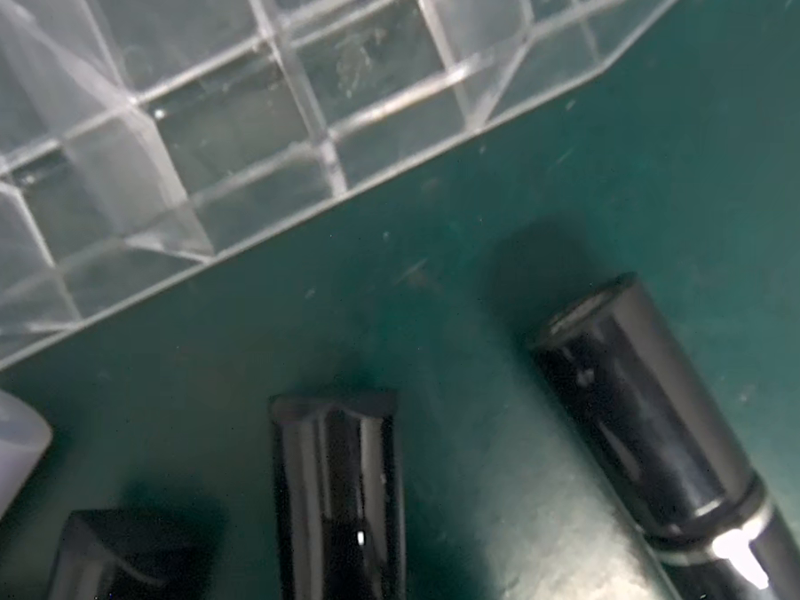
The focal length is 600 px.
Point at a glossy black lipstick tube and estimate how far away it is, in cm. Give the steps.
Location: (607, 352)
Endpoints: (652, 549), (763, 482)
Size in the image = √((763 - 652)² + (549 - 482)²) = 130 px
True size ≈ 1.9 cm
Depth = focal length × true size / size in the image = 600 × 1.9 / 130 = 8.8 cm
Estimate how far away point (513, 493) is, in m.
0.106
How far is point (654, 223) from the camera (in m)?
0.101
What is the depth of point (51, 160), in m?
0.095
